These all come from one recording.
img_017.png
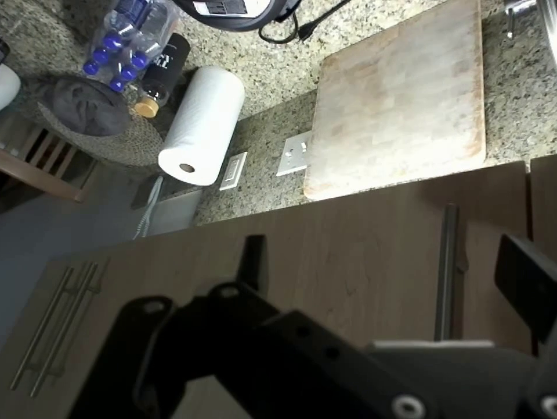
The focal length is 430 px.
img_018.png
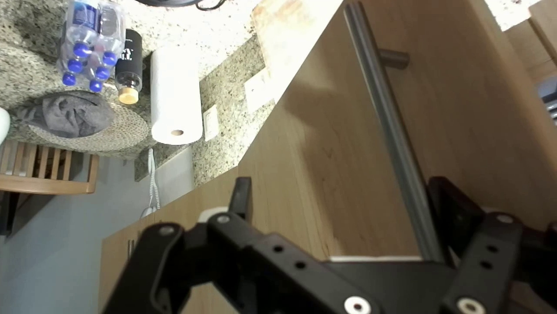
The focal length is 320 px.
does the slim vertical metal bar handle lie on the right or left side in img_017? left
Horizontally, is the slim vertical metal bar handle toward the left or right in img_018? right
